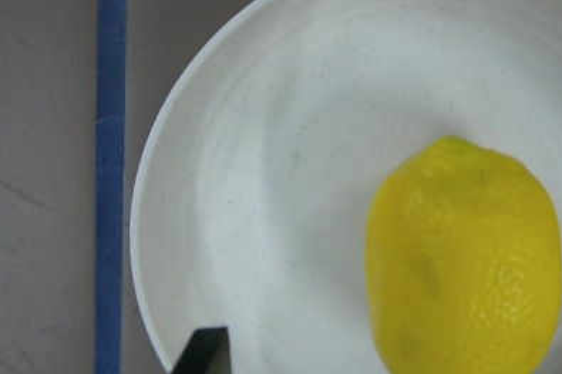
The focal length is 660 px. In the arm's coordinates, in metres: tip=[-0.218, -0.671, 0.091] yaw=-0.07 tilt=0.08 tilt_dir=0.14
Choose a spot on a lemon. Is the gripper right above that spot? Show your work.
Lemon: pixel (463, 228)
Spot straight below the gripper: (412, 294)
Error right in the picture ≈ 0.015 m
Error up in the picture ≈ 0.019 m
Picture right, in the arm's axes = (cos(yaw), sin(yaw)) = (cos(-0.07), sin(-0.07)) = (0.998, -0.070)
Picture up, in the arm's axes = (-sin(yaw), cos(yaw)) = (0.070, 0.998)
Move = error right × picture right + error up × picture up = 0.015 × (0.998, -0.070) + 0.019 × (0.070, 0.998) = (0.016, 0.018) m
Target = tip + move = (-0.218, -0.671) + (0.016, 0.018) = (-0.202, -0.653) m
Length of the move = √(0.016² + 0.018²) = 0.024 m
Lined up (within 0.02 m)? 0.024 ≥ 0.02, so no
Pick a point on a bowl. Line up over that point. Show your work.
Bowl: pixel (390, 50)
Spot straight below the gripper: (412, 294)
Error right in the picture ≈ -0.001 m
Error up in the picture ≈ 0.068 m
Picture right, in the arm's axes = (cos(yaw), sin(yaw)) = (cos(-0.07), sin(-0.07)) = (0.998, -0.070)
Picture up, in the arm's axes = (-sin(yaw), cos(yaw)) = (0.070, 0.998)
Move = error right × picture right + error up × picture up = -0.001 × (0.998, -0.070) + 0.068 × (0.070, 0.998) = (0.004, 0.068) m
Target = tip + move = (-0.218, -0.671) + (0.004, 0.068) = (-0.214, -0.603) m
Length of the move = √(0.004² + 0.068²) = 0.068 m
Lined up before moving (within 0.02 m)? 0.068 ≥ 0.02, so no
